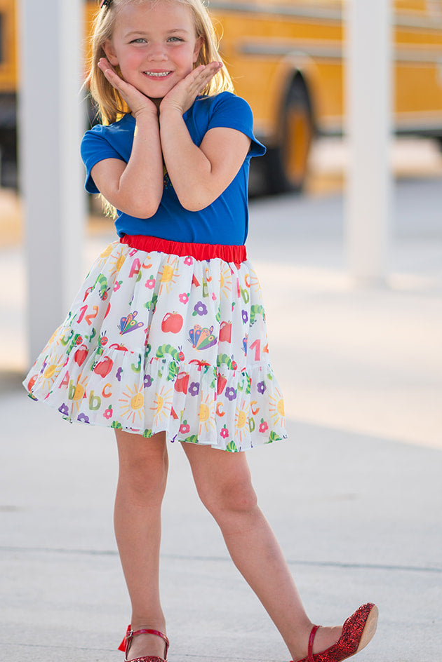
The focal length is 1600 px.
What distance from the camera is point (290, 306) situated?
8.10 m

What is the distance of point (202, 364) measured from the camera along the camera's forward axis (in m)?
2.97

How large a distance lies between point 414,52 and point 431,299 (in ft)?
31.0

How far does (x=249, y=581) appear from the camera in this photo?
10.2 feet

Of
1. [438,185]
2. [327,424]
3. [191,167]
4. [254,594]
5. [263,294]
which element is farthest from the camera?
[438,185]

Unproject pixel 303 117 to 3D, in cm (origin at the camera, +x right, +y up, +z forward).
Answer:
(79, 204, 1534)

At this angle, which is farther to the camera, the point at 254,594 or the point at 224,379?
the point at 254,594

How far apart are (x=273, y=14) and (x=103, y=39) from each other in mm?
11710

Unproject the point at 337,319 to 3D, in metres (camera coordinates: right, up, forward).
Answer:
(0.55, 0.05, 7.61)

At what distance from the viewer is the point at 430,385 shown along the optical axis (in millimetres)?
6010

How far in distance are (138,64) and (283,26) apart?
39.2 feet

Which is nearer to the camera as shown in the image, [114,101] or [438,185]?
[114,101]

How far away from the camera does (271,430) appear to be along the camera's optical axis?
3044 millimetres

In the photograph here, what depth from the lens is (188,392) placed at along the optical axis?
9.75 feet

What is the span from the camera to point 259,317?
10.1 feet

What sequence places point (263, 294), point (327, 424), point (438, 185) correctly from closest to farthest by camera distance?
point (327, 424)
point (263, 294)
point (438, 185)

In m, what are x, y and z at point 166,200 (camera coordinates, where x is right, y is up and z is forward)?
(-0.10, 0.25, 3.05)

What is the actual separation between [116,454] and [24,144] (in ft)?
5.18

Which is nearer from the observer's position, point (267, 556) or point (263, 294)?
point (267, 556)

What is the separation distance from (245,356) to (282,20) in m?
12.1

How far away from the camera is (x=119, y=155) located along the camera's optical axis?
3.09 m

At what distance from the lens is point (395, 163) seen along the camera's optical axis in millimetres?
22580

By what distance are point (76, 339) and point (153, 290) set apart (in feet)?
0.62
